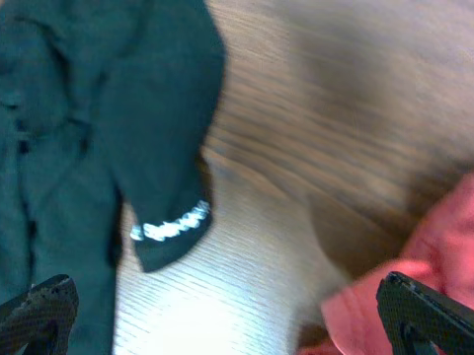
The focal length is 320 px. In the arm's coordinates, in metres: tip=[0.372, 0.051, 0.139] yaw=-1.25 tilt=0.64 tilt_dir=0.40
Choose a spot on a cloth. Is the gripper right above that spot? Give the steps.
Cloth: pixel (470, 255)
Spot straight below the gripper: (238, 259)
Offset right in the picture ≈ 0.138 m
Offset up in the picture ≈ 0.007 m
Picture right, in the arm's axes = (cos(yaw), sin(yaw)) = (cos(-1.25), sin(-1.25)) = (0.315, -0.949)
Picture up, in the arm's axes = (-sin(yaw), cos(yaw)) = (0.949, 0.315)
Move = offset right * picture right + offset up * picture up = 0.138 * (0.315, -0.949) + 0.007 * (0.949, 0.315) = (0.050, -0.129) m
Goal = tip + move = (0.372, 0.051) + (0.050, -0.129) = (0.422, -0.078) m
Length of the move = sqrt(0.050^2 + (-0.129)^2) = 0.138 m
Lined up (within 0.02 m)? 0.138 >= 0.02, so no
